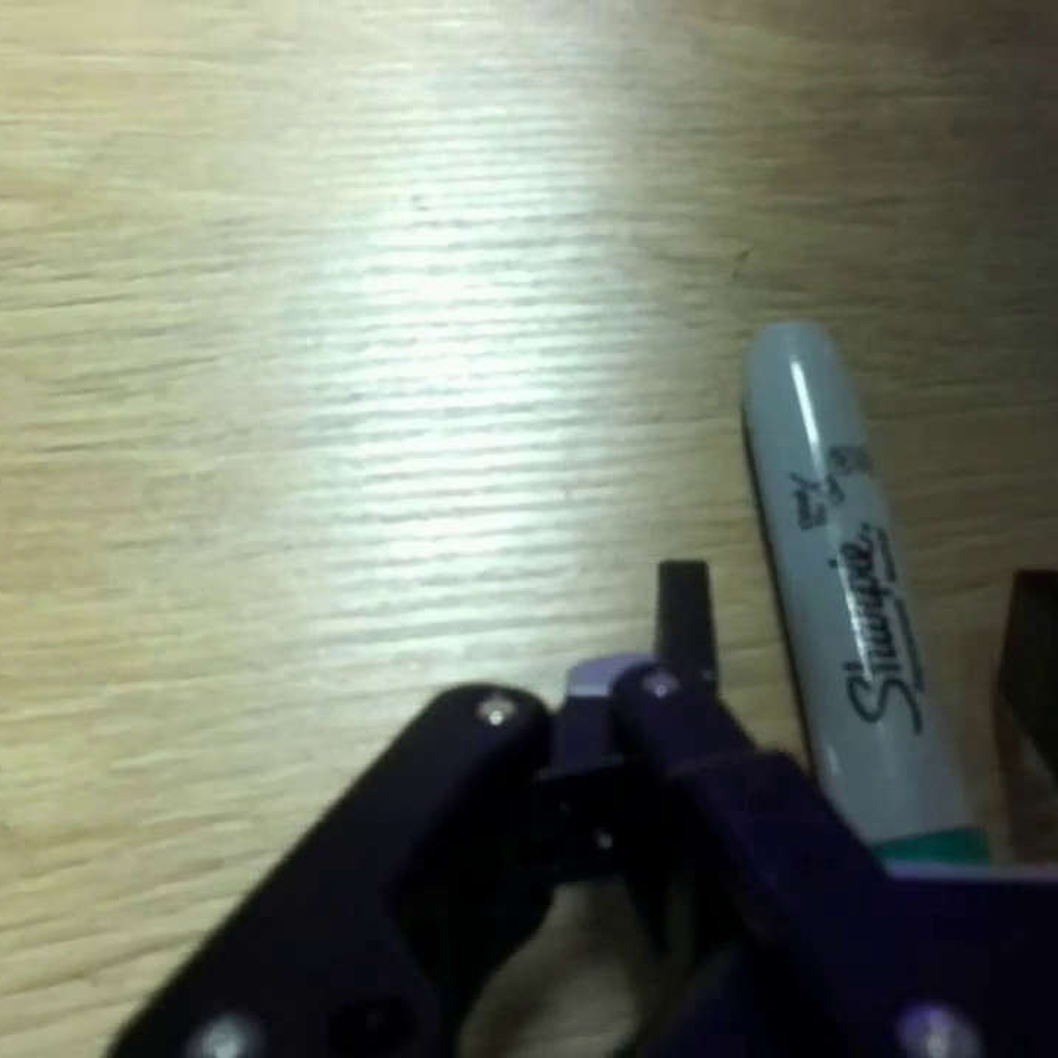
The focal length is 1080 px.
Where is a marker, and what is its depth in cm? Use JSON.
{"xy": [888, 769], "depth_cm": 16.4}
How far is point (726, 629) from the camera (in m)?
0.182
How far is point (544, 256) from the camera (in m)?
0.200
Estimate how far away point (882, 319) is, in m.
0.204
